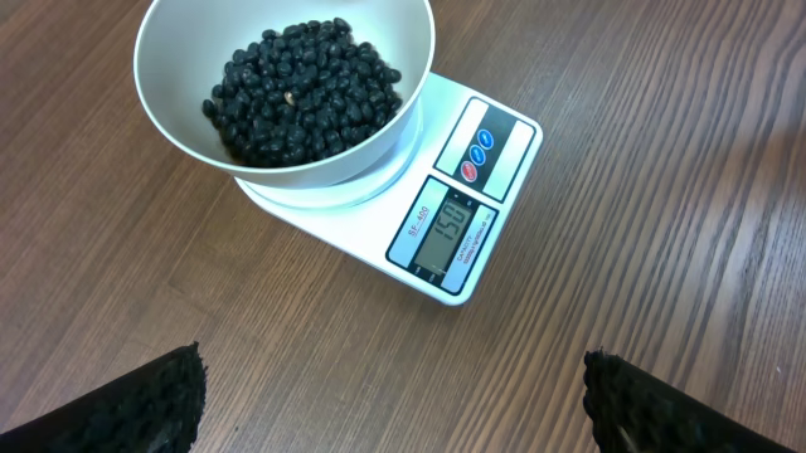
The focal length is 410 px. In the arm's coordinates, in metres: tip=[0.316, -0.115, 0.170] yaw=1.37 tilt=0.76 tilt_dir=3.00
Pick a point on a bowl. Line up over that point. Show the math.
Bowl: at (164, 120)
Where the gripper would land: (417, 361)
Error right in the picture ~ -0.134 m
Error up in the picture ~ 0.124 m
Picture right, in the arm's axes = (cos(yaw), sin(yaw)) = (cos(1.37), sin(1.37)) = (0.199, 0.980)
Picture up, in the arm's axes = (-sin(yaw), cos(yaw)) = (-0.980, 0.199)
Move = error right * picture right + error up * picture up = -0.134 * (0.199, 0.980) + 0.124 * (-0.980, 0.199) = (-0.148, -0.107) m
Goal = tip + move = (0.316, -0.115) + (-0.148, -0.107) = (0.168, -0.222) m
Distance to move = sqrt((-0.148)**2 + (-0.107)**2) = 0.183 m
Lined up already (within 0.02 m)? 0.183 >= 0.02, so no
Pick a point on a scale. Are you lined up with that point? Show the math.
Scale: at (460, 227)
Where the gripper would land: (417, 361)
Error right in the picture ~ 0.030 m
Error up in the picture ~ 0.089 m
Picture right, in the arm's axes = (cos(yaw), sin(yaw)) = (cos(1.37), sin(1.37)) = (0.199, 0.980)
Picture up, in the arm's axes = (-sin(yaw), cos(yaw)) = (-0.980, 0.199)
Move = error right * picture right + error up * picture up = 0.030 * (0.199, 0.980) + 0.089 * (-0.980, 0.199) = (-0.081, 0.047) m
Goal = tip + move = (0.316, -0.115) + (-0.081, 0.047) = (0.235, -0.068) m
Distance to move = sqrt((-0.081)**2 + 0.047**2) = 0.094 m
Lined up (within 0.02 m)? 0.094 >= 0.02, so no
